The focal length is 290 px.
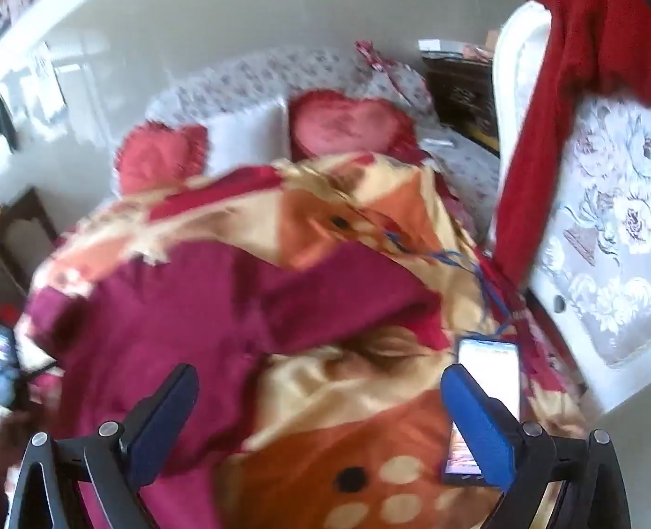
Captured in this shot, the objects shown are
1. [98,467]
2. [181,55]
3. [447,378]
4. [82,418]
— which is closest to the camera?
[98,467]

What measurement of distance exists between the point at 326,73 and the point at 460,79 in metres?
0.469

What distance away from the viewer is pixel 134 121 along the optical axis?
61.0 centimetres

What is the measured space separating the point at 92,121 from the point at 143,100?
0.553 ft

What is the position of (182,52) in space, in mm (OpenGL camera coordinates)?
(-382, 599, -571)

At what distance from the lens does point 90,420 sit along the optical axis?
0.468ft

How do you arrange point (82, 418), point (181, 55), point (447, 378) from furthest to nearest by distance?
point (181, 55) > point (82, 418) > point (447, 378)

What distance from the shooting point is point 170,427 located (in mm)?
74

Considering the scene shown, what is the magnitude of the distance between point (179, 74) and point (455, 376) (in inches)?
34.79

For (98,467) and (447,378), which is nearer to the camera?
(98,467)

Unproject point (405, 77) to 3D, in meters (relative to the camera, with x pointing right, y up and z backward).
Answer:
(0.219, 0.513, -0.648)

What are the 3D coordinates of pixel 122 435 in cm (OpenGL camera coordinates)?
(-5.4, -4.4, -5.3)

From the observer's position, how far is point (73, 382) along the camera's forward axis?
0.519ft

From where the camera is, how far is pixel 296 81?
26.05 inches

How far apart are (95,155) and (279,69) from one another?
57.1 centimetres

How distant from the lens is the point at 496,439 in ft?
0.196

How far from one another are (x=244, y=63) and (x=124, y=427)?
0.824 m

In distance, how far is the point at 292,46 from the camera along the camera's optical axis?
654 millimetres

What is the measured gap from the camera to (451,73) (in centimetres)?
76.9

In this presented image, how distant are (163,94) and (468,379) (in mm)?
868

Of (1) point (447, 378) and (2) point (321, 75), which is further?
(2) point (321, 75)

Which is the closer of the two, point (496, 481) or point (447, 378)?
point (496, 481)

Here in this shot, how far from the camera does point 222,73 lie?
613 millimetres
